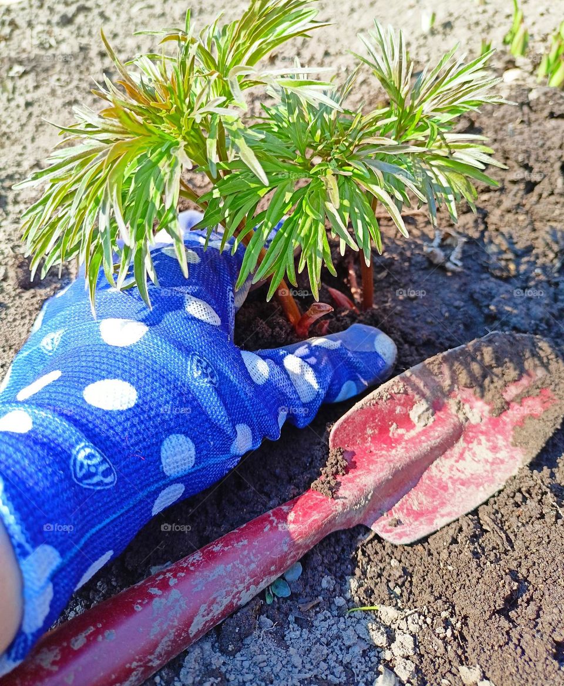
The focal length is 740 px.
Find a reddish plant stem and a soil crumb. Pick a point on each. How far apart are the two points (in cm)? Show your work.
Reddish plant stem: pixel (368, 273), depth ≈ 29.9 cm
Soil crumb: pixel (331, 473), depth ≈ 27.3 cm
Offset across the image ≈ 7.9 cm
Depth offset = 29.9 − 27.3 = 2.6 cm
Total distance = √(offset across the image² + depth offset²) = √(7.9² + 2.6²) = 8.3 cm
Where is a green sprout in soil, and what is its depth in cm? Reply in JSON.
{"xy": [282, 584], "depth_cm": 25.8}
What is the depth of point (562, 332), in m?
0.310
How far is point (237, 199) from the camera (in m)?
0.233
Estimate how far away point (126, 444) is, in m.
0.221
